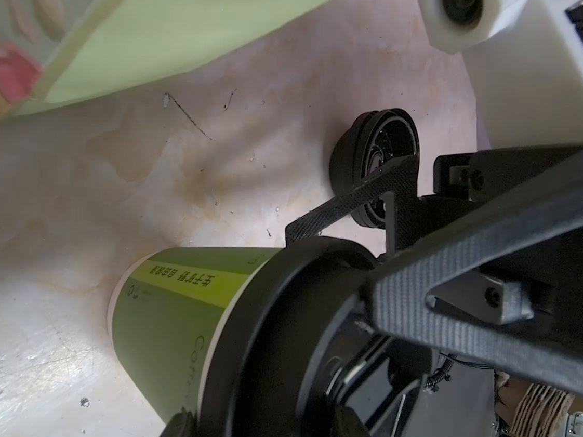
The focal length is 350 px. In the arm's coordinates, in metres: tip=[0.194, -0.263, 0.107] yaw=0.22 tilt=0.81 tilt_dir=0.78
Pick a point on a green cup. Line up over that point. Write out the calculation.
Green cup: at (175, 295)
Spot straight below the gripper: (255, 436)
Offset right in the image ≈ 0.002 m
Offset up in the image ≈ 0.028 m
Image right, in the arm's axes = (cos(yaw), sin(yaw)) = (cos(0.22), sin(0.22)) = (0.976, 0.218)
Image up, in the arm's axes = (-sin(yaw), cos(yaw)) = (-0.218, 0.976)
Move = offset right × image right + offset up × image up = 0.002 × (0.976, 0.218) + 0.028 × (-0.218, 0.976) = (-0.004, 0.028) m
Target = tip + move = (0.194, -0.263) + (-0.004, 0.028) = (0.190, -0.235) m
Length of the move = √((-0.004)² + 0.028²) = 0.028 m
Lined up to begin with (within 0.02 m)? 0.028 ≥ 0.02, so no
